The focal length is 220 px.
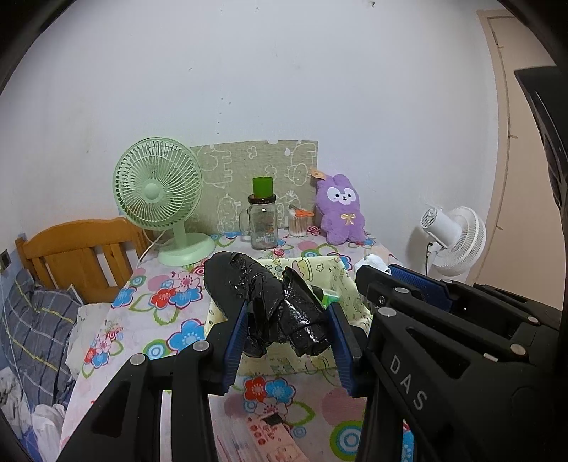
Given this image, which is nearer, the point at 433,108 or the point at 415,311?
the point at 415,311

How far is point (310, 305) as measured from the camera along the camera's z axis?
0.322ft

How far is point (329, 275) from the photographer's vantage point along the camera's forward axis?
367 millimetres

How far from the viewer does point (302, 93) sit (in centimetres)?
53.5

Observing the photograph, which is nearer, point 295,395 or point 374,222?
point 295,395

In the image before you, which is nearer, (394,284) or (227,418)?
(394,284)

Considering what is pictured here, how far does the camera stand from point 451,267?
0.631 m

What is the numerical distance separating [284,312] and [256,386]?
223 mm

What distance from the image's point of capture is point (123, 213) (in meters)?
0.402

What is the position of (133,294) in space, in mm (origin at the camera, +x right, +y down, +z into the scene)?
(-350, 105, 403)

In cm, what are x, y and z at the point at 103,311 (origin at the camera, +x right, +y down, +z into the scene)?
(-51.9, 17.9, 43.7)

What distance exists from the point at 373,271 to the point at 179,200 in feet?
1.380

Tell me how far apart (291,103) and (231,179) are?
298 mm

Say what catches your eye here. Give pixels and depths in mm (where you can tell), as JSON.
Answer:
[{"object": "crumpled black bag", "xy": [270, 302], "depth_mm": 99}, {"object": "green desk fan", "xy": [158, 192], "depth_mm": 384}, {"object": "glass jar", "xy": [263, 227]}]

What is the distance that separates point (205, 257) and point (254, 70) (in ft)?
1.838

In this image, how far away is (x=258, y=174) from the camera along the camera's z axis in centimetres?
63.6

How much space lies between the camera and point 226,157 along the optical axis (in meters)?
0.593

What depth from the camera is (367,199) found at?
732 millimetres
